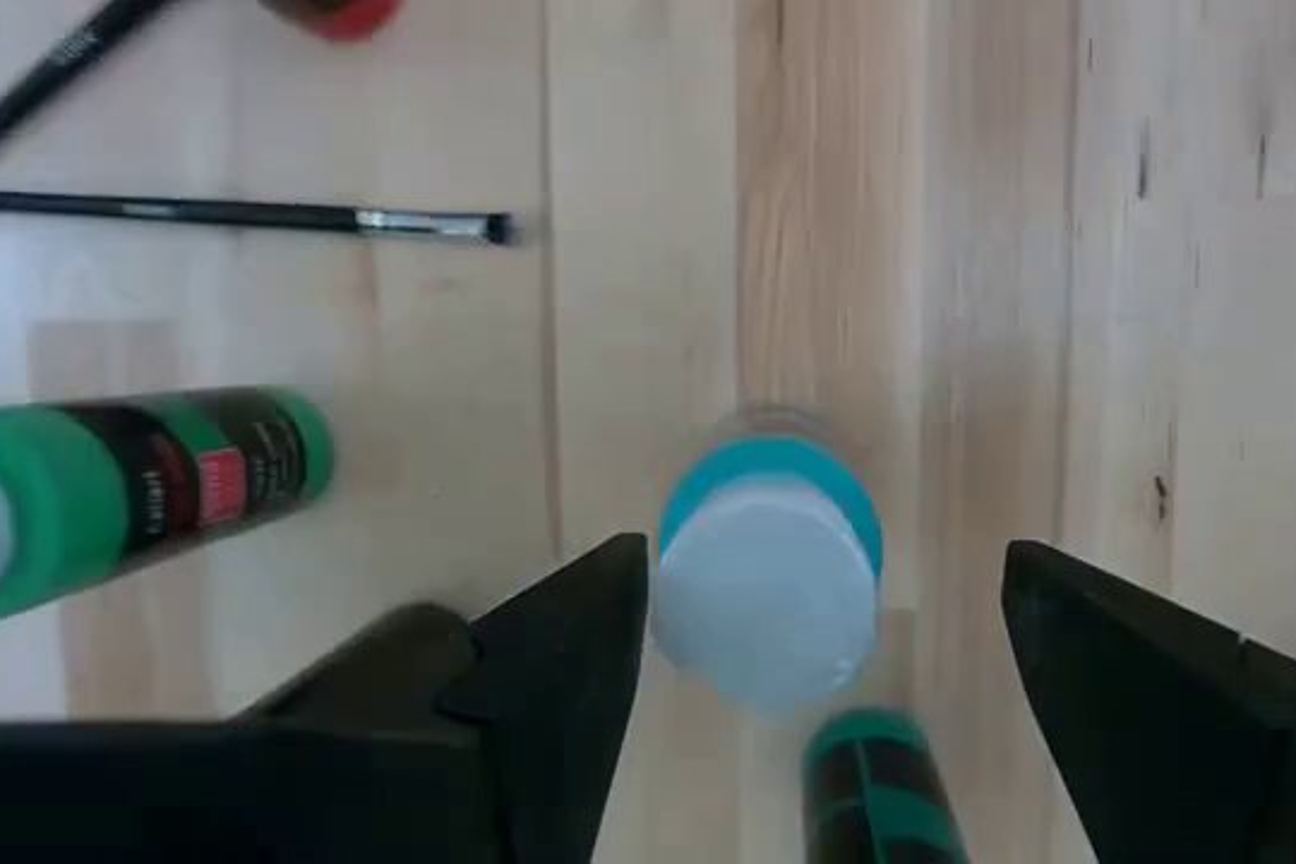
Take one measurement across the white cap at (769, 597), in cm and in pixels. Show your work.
True span ≈ 2.4 cm
Edge pixels: (715, 682), (831, 503)
Apparent span = sqrt((831 - 715)^2 + (682 - 503)^2) = 213 px
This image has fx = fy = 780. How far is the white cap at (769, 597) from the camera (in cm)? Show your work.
Depth = focal length * true span / apparent span = 780 * 2.4 / 213 = 8.8 cm
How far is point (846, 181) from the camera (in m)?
0.180
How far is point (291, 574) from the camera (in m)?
0.197
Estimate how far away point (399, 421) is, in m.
0.191
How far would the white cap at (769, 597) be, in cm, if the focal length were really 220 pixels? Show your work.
Depth = focal length * true span / apparent span = 220 * 2.4 / 213 = 2.5 cm
